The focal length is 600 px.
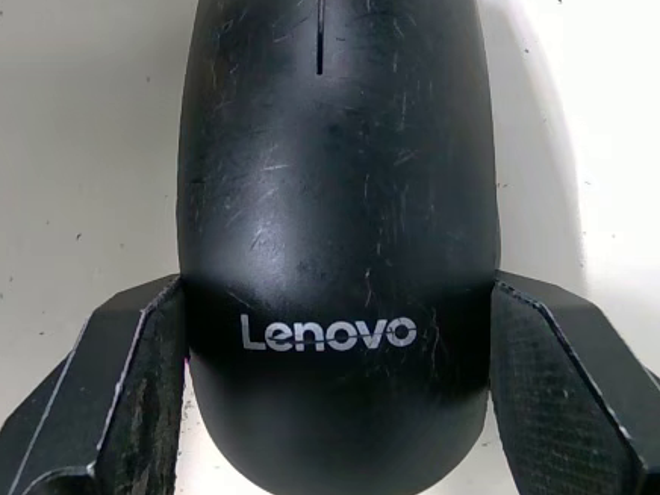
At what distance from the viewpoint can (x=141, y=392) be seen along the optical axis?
2.67 inches

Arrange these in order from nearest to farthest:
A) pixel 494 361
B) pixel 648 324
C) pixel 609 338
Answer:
pixel 609 338
pixel 494 361
pixel 648 324

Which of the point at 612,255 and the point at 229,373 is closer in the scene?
the point at 229,373

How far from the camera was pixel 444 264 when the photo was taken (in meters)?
0.090

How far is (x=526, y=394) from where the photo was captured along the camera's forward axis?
0.271ft

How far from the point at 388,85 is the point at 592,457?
0.193 feet

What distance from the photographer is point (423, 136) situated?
94mm

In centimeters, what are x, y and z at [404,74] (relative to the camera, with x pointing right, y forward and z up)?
(1.2, 9.6, 2.7)

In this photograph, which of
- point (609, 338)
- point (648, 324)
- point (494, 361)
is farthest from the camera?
point (648, 324)

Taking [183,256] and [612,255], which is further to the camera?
[612,255]

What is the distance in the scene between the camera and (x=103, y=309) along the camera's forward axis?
75 mm

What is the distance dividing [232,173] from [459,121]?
3.8 centimetres

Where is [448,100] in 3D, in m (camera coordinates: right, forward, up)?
(0.019, 0.098, 0.024)

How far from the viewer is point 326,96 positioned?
0.093 meters

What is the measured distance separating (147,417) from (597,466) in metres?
0.050

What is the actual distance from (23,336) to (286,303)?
7.5cm

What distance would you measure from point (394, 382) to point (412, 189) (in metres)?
0.028

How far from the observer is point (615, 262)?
0.129m

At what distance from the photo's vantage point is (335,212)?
0.088 meters

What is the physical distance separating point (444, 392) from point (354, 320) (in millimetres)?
18

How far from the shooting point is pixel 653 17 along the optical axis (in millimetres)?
139

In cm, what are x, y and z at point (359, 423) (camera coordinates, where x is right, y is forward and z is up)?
(0.4, 8.6, -2.5)

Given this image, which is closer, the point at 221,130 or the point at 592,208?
the point at 221,130
